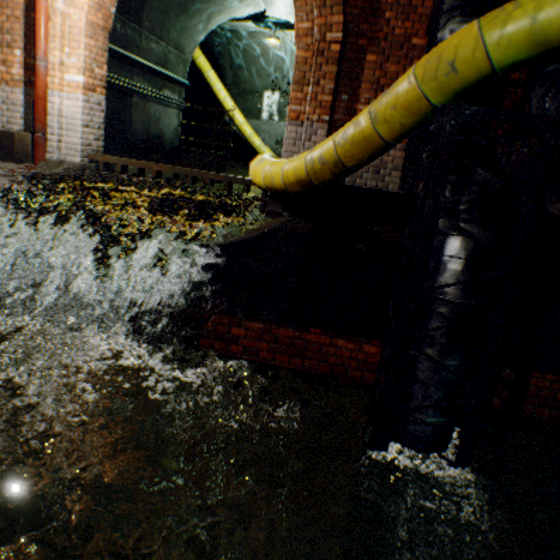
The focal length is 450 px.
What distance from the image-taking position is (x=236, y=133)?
16.6m

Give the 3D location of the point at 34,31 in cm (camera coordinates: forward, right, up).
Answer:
(682, -365, 371)

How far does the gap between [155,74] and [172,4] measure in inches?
58.1

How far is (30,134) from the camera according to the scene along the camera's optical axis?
687 cm

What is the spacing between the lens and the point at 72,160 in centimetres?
724

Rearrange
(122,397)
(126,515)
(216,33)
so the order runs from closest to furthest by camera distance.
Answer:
(122,397)
(126,515)
(216,33)

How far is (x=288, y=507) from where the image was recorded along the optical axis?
526 centimetres

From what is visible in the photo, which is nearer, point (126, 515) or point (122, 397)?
point (122, 397)

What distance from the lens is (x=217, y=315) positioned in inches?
191

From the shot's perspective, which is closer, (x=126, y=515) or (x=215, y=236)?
(x=215, y=236)

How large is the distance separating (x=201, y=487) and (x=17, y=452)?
2.55 metres

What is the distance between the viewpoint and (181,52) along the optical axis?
11.1m

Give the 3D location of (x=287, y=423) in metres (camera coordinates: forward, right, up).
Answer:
(5.01, 0.09, -1.58)

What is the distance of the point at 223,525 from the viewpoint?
5.49 m

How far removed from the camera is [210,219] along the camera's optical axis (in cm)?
737

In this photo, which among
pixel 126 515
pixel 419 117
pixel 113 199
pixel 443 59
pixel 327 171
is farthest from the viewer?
pixel 113 199

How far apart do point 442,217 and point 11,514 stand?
21.8 feet

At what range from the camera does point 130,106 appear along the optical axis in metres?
9.61

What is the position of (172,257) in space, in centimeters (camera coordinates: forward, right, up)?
(470, -109, 23)

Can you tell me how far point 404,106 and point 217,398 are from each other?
3549 mm

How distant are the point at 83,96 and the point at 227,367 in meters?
4.93

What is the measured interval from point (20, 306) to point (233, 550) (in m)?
3.88
